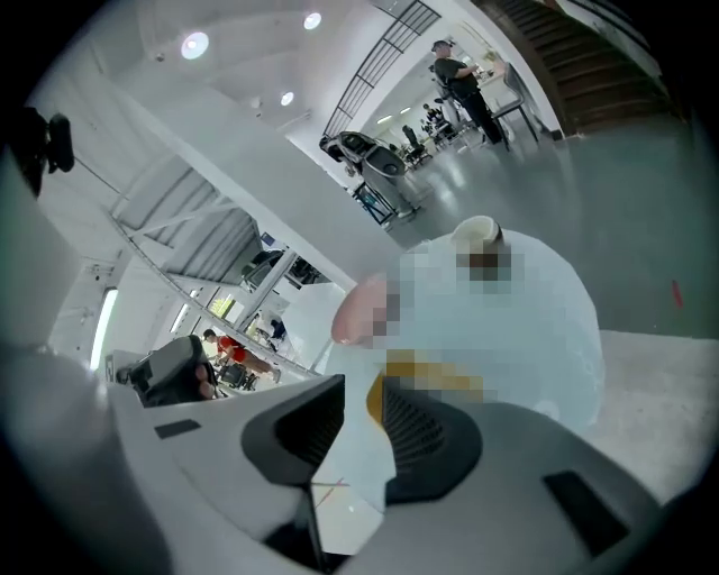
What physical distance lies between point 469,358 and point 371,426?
0.692 ft

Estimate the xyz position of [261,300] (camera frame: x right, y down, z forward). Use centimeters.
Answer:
(-47.1, 4.3, 72.0)

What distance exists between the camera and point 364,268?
0.62m

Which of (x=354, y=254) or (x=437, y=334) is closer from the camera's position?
(x=437, y=334)

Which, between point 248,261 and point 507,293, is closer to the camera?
point 507,293

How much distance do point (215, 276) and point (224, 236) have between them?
43.5cm

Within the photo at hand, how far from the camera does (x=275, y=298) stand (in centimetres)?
360.1

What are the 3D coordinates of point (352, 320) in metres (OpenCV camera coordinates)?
(-0.033, 0.093, 0.529)

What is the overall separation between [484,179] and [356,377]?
83.04 inches

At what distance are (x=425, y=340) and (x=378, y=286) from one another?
0.24m

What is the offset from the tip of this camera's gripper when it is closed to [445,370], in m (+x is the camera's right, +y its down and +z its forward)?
(0.133, 0.067, 0.123)

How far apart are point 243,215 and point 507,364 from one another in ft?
4.50

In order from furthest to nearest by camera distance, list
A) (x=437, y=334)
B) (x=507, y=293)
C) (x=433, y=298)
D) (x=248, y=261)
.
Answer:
(x=248, y=261), (x=433, y=298), (x=437, y=334), (x=507, y=293)

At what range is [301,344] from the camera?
1.08 m

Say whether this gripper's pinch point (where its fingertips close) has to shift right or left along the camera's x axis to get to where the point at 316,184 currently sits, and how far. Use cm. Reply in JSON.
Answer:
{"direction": "left", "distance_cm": 15.3}

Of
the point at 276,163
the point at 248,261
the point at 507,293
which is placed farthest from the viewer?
the point at 248,261

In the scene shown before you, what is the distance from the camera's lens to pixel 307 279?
3.47 meters

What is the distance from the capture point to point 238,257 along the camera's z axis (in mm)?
1338

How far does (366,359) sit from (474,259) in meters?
0.31

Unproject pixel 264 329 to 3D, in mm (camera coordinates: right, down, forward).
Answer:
(-2479, 974, 3894)

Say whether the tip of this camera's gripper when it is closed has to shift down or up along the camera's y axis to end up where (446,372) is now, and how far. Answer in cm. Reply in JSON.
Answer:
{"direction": "down", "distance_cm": 6.8}

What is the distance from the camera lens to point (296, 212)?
0.49 meters

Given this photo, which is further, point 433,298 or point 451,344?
point 433,298

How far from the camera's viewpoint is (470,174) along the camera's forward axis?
5.235 feet

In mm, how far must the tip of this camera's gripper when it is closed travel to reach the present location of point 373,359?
286

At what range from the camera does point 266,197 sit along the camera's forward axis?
447 mm

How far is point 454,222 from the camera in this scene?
1378mm
